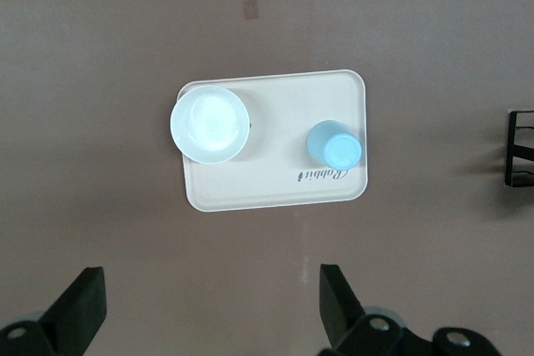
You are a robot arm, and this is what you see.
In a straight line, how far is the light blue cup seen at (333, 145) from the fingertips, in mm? approximately 383 mm
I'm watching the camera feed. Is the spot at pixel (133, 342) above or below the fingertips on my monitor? below
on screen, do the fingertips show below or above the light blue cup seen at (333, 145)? below
